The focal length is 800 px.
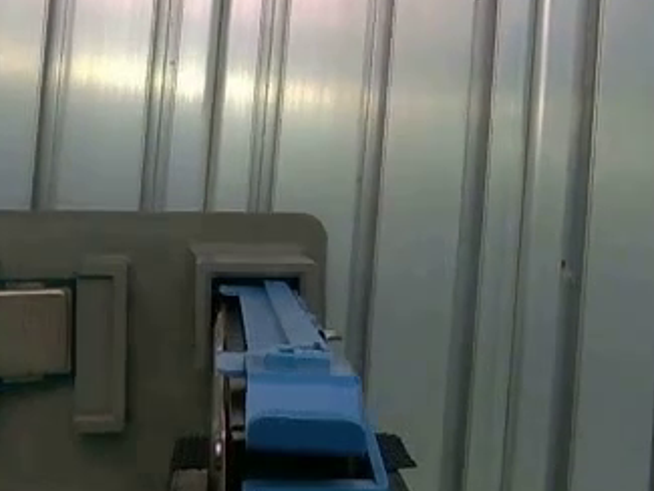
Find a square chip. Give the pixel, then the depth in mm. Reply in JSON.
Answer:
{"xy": [23, 335], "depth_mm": 267}

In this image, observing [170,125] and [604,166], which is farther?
[604,166]

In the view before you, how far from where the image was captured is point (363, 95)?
297mm

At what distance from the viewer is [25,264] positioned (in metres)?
0.270

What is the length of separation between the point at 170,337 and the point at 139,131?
75 mm

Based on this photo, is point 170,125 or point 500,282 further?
point 500,282

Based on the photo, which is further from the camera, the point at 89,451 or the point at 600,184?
the point at 600,184

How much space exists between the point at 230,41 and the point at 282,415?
19.5 cm

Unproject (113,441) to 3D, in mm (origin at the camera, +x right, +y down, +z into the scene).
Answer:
(-75, 69, 283)

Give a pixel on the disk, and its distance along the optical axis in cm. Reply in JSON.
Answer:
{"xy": [306, 471], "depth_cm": 12.5}

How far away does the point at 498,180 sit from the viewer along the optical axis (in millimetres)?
308

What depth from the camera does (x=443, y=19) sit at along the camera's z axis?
30.0cm

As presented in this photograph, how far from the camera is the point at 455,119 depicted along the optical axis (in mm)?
303

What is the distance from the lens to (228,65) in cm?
28.8

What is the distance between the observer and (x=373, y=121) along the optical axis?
30.0cm

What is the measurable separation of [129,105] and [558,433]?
7.91 inches

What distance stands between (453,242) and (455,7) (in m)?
0.088

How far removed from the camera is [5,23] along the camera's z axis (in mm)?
275

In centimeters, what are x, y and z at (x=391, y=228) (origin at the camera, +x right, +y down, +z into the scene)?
(2.3, -0.7, 30.2)
